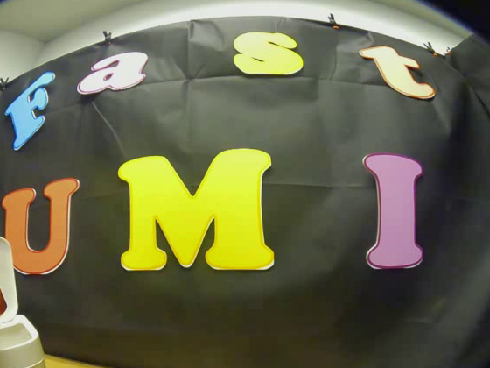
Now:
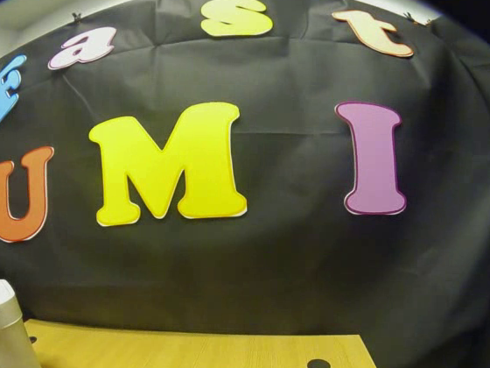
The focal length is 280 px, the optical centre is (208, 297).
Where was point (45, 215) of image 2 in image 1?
[65, 251]
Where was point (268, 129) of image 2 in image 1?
[297, 180]
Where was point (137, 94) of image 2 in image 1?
[169, 132]
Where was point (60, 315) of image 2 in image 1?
[75, 354]
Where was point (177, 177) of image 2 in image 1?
[206, 226]
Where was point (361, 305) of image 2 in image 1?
[375, 354]
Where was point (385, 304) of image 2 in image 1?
[398, 352]
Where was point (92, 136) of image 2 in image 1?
[121, 173]
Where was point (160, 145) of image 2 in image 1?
[191, 190]
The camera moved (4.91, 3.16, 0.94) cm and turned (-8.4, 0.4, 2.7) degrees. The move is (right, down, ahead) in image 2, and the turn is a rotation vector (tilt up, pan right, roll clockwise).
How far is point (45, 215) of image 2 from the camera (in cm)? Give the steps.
In image 1: (65, 251)
Lens distortion: too large to triangulate
Depth by eye ≈ 64.1 cm
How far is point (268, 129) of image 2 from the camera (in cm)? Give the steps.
In image 1: (297, 180)
Lens distortion: too large to triangulate
Depth by eye ≈ 48.7 cm
